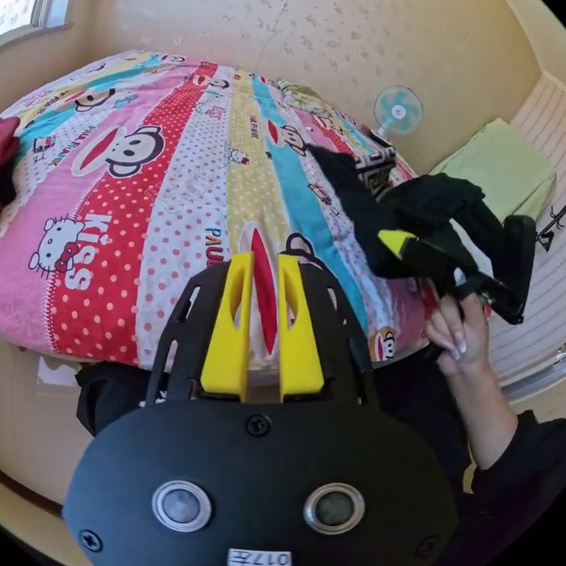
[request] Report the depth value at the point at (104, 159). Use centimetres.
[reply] 24.9
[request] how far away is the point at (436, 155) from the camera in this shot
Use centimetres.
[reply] 161.4
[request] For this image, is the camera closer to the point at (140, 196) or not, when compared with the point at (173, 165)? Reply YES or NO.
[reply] YES
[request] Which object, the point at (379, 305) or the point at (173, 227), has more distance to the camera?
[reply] point at (379, 305)
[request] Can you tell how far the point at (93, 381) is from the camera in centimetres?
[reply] 17.5
